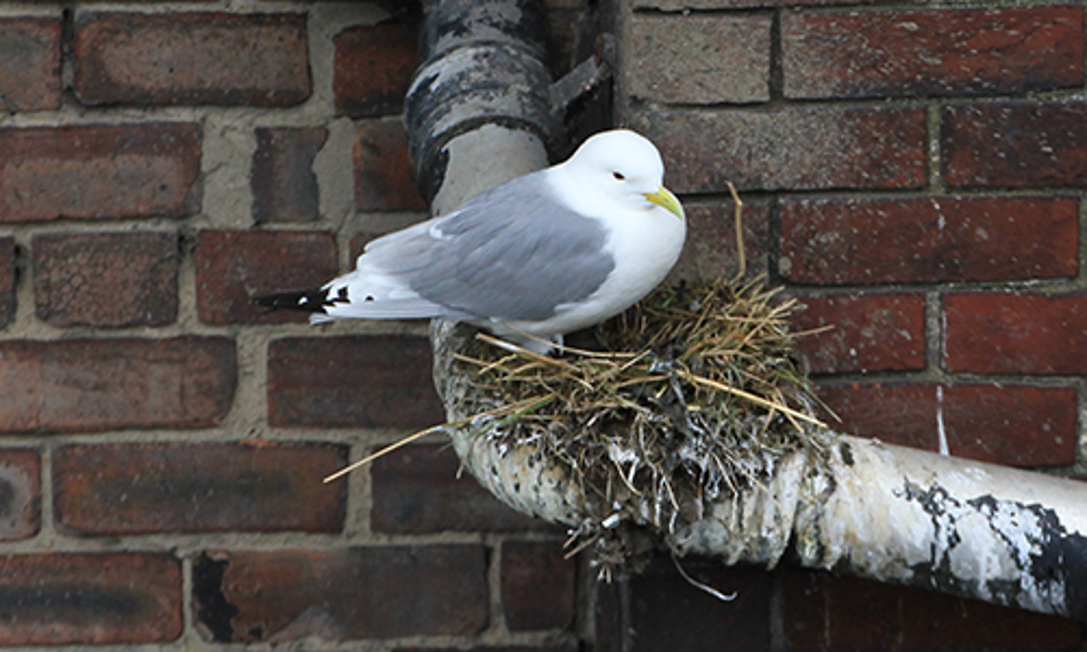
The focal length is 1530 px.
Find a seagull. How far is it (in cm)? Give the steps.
Location: (525, 253)
Edge pixels: (255, 301), (681, 205)
Size in pixels = sqrt((681 - 255)**2 + (301 - 205)**2) = 437 px
Actual size ~ 30.1 cm
Distance = focal length * actual size / size in pixels = 1530 * 30.1 / 437 = 105.4 cm
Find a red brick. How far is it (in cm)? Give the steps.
Location: (929, 240)
Edge pixels: (781, 242), (1077, 237)
Size in pixels = sqrt((1077 - 781)**2 + (242 - 237)**2) = 296 px
Actual size ~ 22.3 cm
Distance = focal length * actual size / size in pixels = 1530 * 22.3 / 296 = 115.3 cm
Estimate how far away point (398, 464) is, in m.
1.329
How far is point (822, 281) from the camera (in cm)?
116.4
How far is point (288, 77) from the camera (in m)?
1.311
